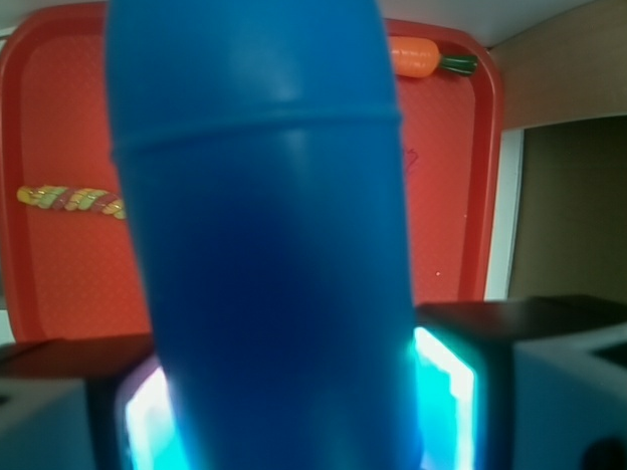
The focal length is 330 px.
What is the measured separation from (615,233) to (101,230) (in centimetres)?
37.9

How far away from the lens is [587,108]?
20.3 cm

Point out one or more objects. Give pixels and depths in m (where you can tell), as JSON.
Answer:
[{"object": "carrot", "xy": [415, 58], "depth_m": 0.247}, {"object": "twisted rope", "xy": [71, 202]}, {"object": "blue bottle", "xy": [260, 234]}, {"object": "red tray", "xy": [450, 194], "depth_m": 0.292}]

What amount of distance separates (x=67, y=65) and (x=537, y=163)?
1.276 feet

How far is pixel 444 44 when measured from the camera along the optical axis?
0.256 m

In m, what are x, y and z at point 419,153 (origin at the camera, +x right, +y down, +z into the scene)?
(0.089, -0.069, 0.280)

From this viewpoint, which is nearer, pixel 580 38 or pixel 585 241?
pixel 580 38

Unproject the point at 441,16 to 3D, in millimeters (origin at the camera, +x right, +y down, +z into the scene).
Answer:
(97, -165, 244)

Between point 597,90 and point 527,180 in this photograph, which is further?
point 527,180

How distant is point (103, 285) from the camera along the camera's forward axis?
0.252m

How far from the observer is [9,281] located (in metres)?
0.228

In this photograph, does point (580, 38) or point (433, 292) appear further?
point (433, 292)

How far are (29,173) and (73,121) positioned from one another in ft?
0.174

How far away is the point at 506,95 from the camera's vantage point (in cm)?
27.0

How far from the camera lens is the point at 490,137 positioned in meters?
0.280

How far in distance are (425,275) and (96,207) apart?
276mm

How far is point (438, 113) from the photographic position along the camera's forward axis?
27.7cm

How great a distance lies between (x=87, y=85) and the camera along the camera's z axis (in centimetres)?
22.5
